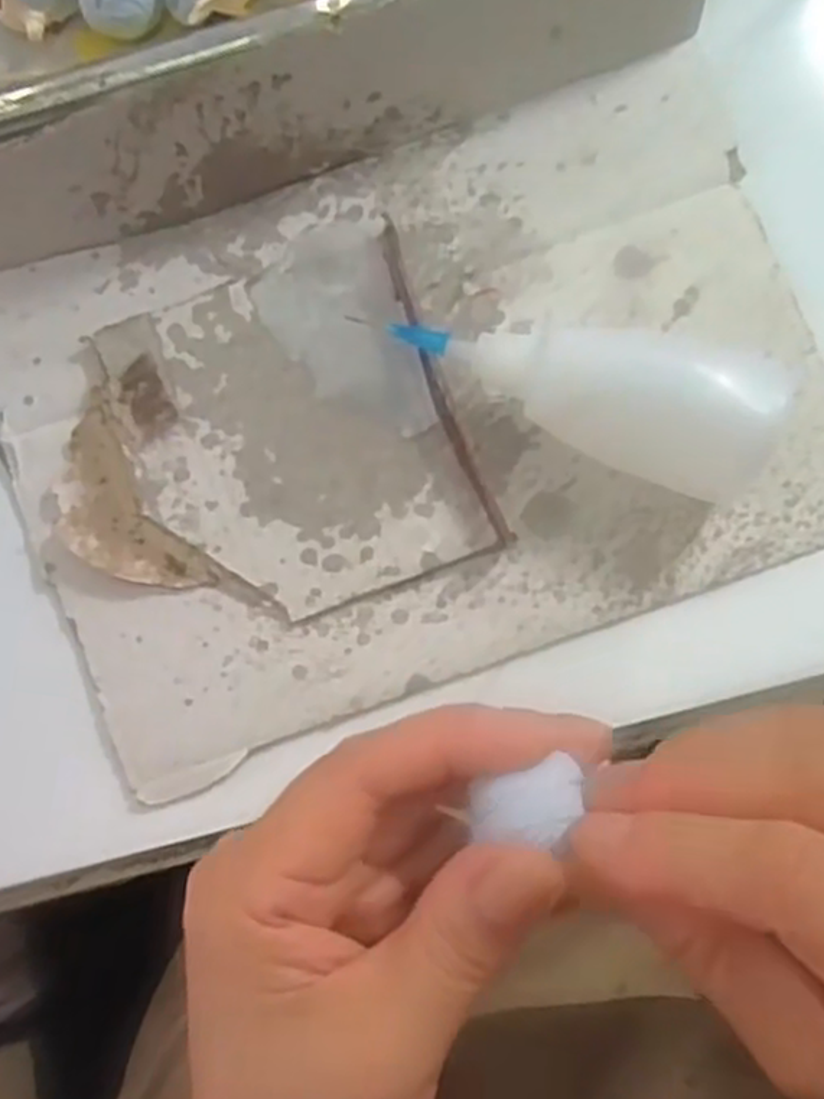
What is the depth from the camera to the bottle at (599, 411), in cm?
27.7
